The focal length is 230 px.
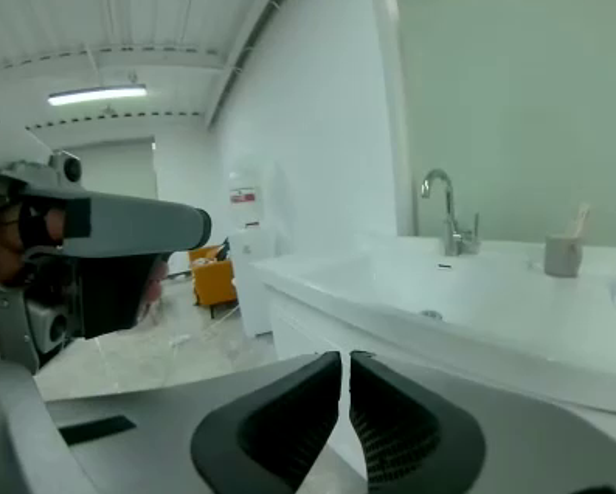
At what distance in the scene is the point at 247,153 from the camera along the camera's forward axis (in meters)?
2.519

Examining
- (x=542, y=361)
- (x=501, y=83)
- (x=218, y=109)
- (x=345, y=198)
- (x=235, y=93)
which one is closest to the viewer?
(x=542, y=361)

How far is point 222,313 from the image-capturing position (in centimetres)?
250.7

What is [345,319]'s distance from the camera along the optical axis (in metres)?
0.446

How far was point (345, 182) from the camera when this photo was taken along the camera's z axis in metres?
1.131

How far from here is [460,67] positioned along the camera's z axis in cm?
63.6

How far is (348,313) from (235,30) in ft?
9.937

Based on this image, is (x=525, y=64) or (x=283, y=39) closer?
(x=525, y=64)

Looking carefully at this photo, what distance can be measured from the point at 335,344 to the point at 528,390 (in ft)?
1.349

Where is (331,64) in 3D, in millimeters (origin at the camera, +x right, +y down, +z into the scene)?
(94, -997, 1060)

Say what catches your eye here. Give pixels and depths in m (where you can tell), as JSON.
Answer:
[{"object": "sink", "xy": [503, 300]}, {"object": "cup", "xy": [562, 253], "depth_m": 0.339}]

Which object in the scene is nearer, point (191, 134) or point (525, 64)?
point (525, 64)

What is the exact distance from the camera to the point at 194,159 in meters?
4.221

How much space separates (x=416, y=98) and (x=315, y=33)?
85.7 cm

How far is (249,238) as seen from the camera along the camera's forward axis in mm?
1893

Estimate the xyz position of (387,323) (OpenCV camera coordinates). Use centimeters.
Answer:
(12.7, 12.9, 36.0)

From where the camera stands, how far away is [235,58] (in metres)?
2.247

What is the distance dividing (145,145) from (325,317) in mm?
4974
